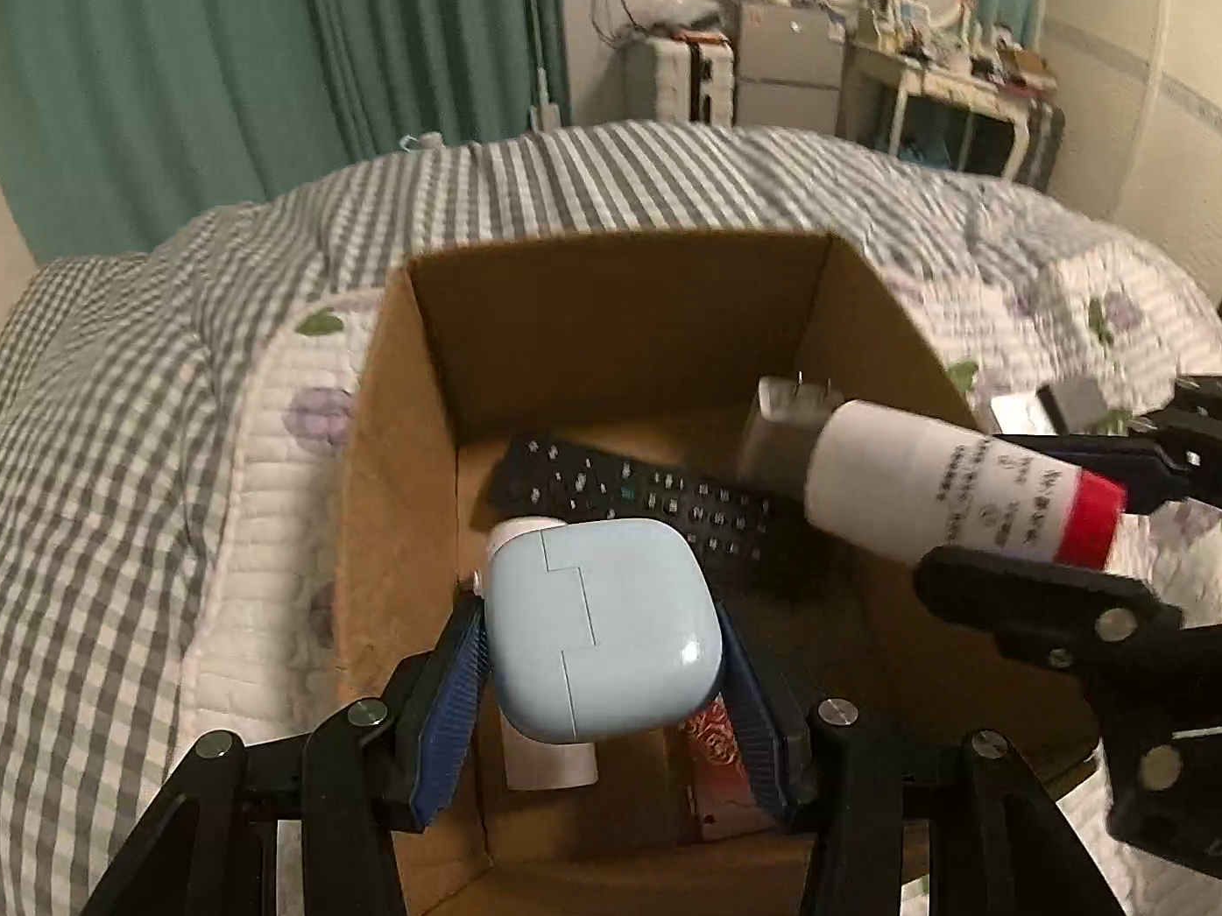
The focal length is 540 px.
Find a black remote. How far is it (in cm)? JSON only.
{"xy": [750, 536], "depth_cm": 21.8}
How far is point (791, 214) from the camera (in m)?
0.360
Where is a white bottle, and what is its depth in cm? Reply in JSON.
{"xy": [900, 484], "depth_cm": 10.4}
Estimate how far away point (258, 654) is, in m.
0.188
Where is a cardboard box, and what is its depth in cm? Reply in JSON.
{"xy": [623, 341], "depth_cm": 23.5}
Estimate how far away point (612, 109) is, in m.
1.790
